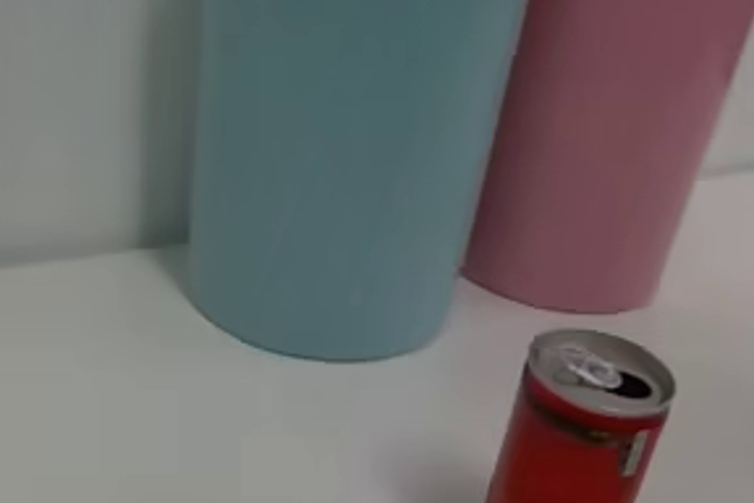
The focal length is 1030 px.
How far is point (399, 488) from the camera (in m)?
0.449
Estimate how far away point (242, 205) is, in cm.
50.5
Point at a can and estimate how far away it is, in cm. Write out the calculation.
Pixel: (566, 478)
Opposite edges: (502, 456), (633, 500)
Apparent size = sqrt((633 - 502)^2 + (500 - 456)^2) = 138 px
Physical size ≈ 4.8 cm
Distance = focal length * physical size / apparent size = 1030 * 4.8 / 138 = 35.8 cm
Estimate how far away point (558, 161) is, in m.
0.569
